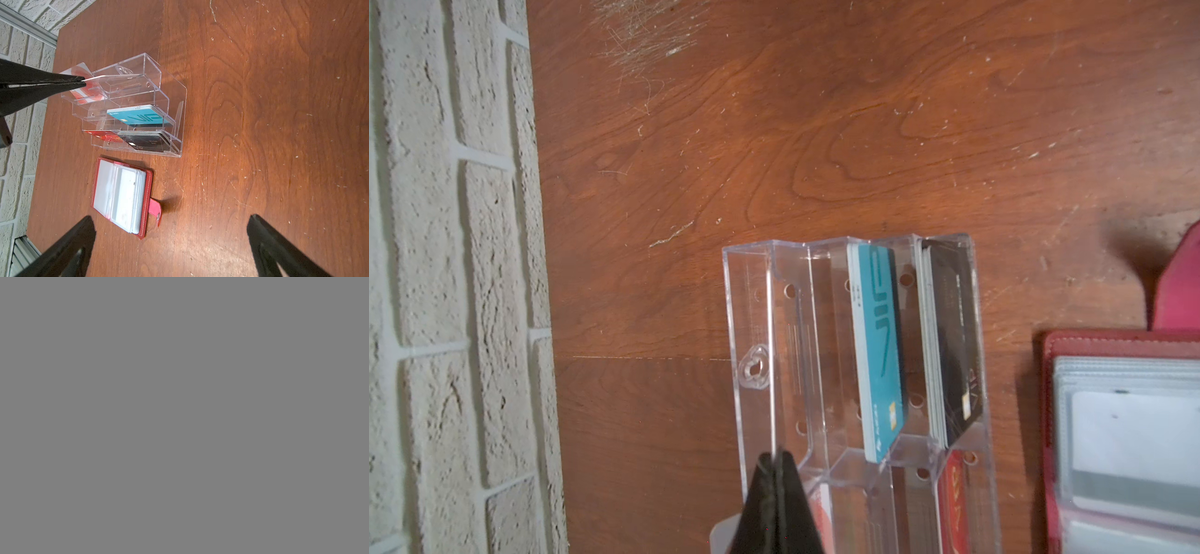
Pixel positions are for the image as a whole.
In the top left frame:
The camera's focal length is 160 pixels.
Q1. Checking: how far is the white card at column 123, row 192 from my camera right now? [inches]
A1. 10.5

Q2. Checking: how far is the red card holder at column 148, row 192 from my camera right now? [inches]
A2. 10.1

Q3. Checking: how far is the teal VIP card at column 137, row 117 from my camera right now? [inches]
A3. 8.3

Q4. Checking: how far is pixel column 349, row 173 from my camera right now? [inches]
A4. 6.2

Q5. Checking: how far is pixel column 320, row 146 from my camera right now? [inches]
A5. 6.6

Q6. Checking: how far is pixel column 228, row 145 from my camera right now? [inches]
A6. 8.3

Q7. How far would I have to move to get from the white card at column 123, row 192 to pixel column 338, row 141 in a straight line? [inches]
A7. 11.4

